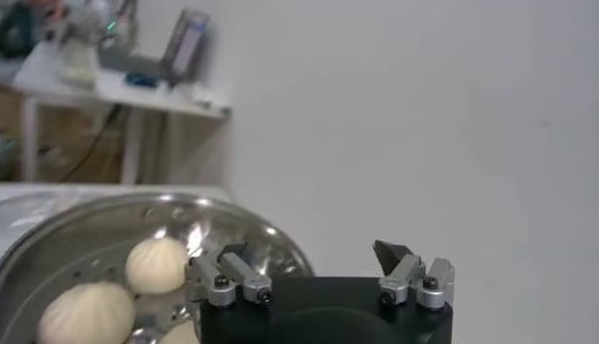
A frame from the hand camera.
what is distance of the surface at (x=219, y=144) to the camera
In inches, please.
around 41.9 in
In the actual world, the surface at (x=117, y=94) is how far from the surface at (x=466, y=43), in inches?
around 32.7 in
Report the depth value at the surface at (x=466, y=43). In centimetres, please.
around 40.5 cm
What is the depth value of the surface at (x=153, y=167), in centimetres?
around 167.6 cm
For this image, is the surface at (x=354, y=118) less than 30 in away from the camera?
yes
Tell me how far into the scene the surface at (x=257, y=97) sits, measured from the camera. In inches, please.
around 34.4 in
